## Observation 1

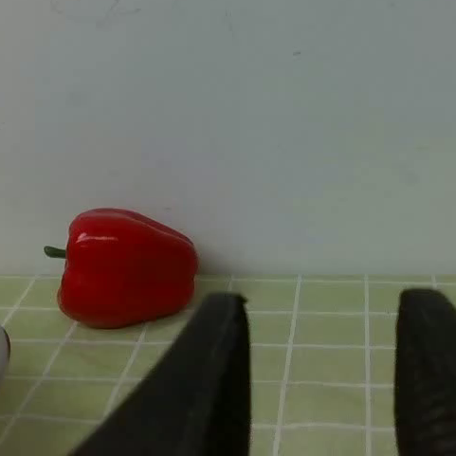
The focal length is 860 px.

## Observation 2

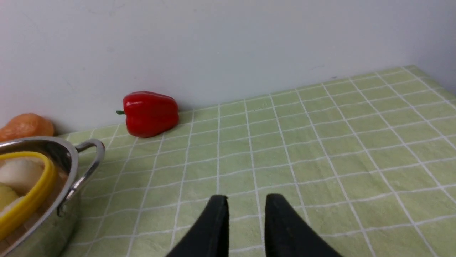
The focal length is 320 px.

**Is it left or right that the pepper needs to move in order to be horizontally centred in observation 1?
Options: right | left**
right

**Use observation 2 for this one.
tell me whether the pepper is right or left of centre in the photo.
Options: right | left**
left

